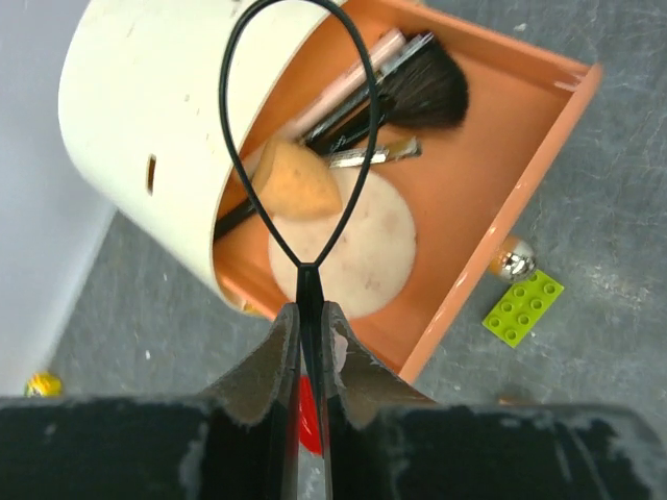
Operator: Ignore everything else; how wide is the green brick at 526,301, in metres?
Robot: 0.032 metres
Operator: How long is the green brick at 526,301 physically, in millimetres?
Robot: 62 millimetres
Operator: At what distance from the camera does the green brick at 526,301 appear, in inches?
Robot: 14.4 inches
